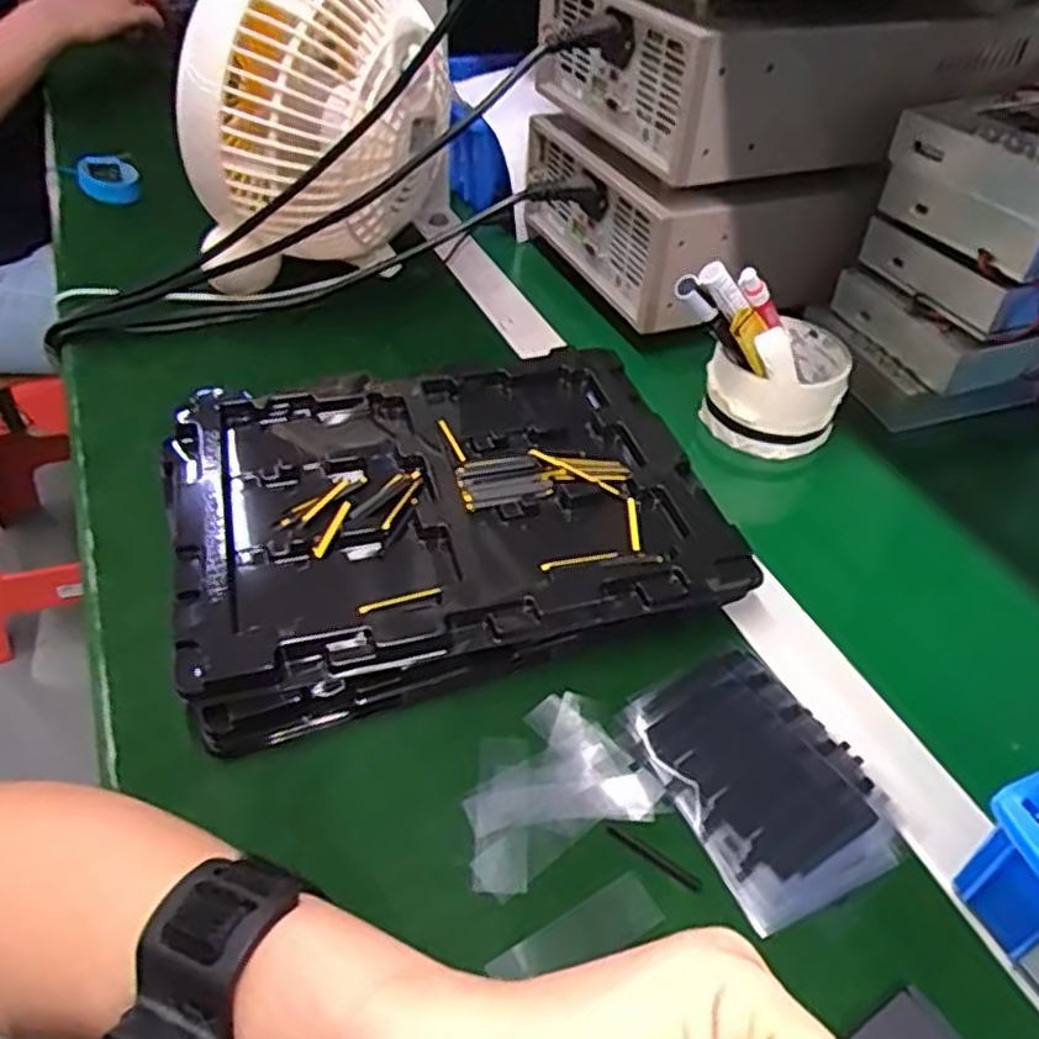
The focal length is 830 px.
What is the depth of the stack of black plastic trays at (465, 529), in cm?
43.8
